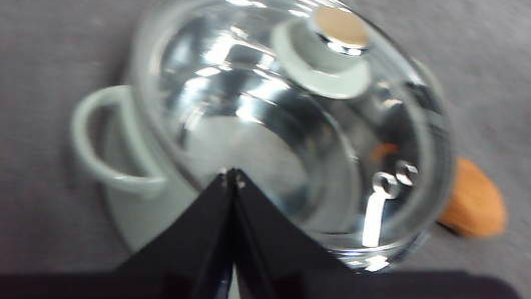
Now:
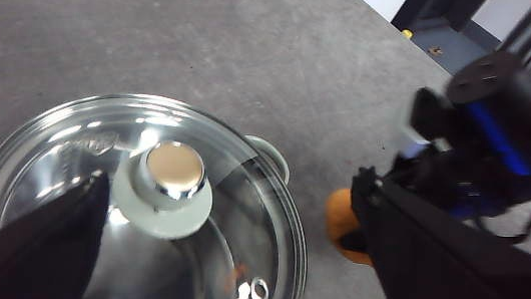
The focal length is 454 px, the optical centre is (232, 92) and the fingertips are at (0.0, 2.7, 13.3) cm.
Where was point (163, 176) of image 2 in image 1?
[328, 31]
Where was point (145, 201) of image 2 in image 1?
[303, 57]
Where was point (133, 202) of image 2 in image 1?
[291, 56]
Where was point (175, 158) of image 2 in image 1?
[342, 20]
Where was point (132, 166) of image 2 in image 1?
[295, 28]
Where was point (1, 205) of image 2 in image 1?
[167, 38]
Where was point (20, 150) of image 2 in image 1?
out of view
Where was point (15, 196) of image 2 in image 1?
[172, 50]
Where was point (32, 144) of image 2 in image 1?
out of view
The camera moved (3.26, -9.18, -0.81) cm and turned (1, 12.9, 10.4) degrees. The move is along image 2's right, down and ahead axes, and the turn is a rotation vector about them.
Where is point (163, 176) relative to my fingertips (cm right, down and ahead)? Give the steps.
In image 1: (328, 31)
Lens distortion: small
Without the rotation = (328, 31) rotated by (-1, -12.9, -10.4) degrees = (213, 33)
Shift in y = 33 − 176 = -143 px
Pixels from centre = 33 − 92 = -59 px
Depth = (focal length × move down − pixels from centre × move ahead) / shift = (454 × (-9.18) − (-59) × (-0.81)) / (-143) = (-4167.72 − 47.79) / (-143) = -4215.51 / (-143) = 29.5 cm
Right of the camera = (x − centre x) × depth / focal length = (163 − 232) × 29.5 / 454 = -4.5 cm
Down from the camera = (y − centre y) × depth / focal length = (176 − 92) × 29.5 / 454 = 5.5 cm
Offset = (right, down, depth) − fingertips = (-4.5, 5.5, 29.5) − (0.0, 2.7, 13.3) = (-4.5, 2.8, 16.2) cm
Between the fingers? no
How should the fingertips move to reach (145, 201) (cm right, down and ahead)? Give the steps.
In image 1: (303, 57)
Lens distortion: small
Without the rotation = (303, 57) rotated by (-1, -12.9, -10.4) degrees = (194, 62)
Shift in y = 62 − 201 = -139 px
Pixels from centre = 62 − 92 = -30 px
Depth = (focal length × move down − pixels from centre × move ahead) / shift = (454 × (-9.18) − (-30) × (-0.81)) / (-139) = (-4167.72 − 24.3) / (-139) = -4192.02 / (-139) = 30.2 cm
Right of the camera = (x − centre x) × depth / focal length = (145 − 232) × 30.2 / 454 = -5.8 cm
Down from the camera = (y − centre y) × depth / focal length = (201 − 92) × 30.2 / 454 = 7.3 cm
Offset = (right, down, depth) − fingertips = (-5.8, 7.3, 30.2) − (0.0, 2.7, 13.3) = (-5.8, 4.6, 16.9) cm
Between the fingers? no
